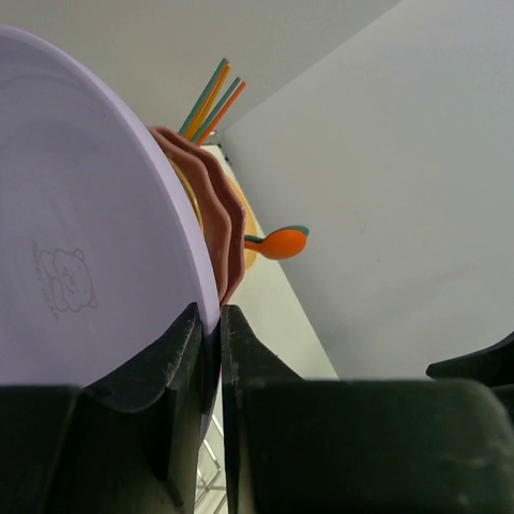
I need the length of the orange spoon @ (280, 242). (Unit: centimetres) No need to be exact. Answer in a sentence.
Judging from the image, the orange spoon @ (280, 242) is about 6 centimetres long.
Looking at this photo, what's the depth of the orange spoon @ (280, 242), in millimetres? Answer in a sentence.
The distance from the camera to the orange spoon @ (280, 242) is 394 millimetres.
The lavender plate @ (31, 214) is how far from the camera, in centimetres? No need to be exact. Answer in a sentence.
Seen from the camera, the lavender plate @ (31, 214) lies at a depth of 20 centimetres.
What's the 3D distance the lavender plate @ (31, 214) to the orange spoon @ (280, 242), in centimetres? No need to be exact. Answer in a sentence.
The distance from the lavender plate @ (31, 214) to the orange spoon @ (280, 242) is 24 centimetres.
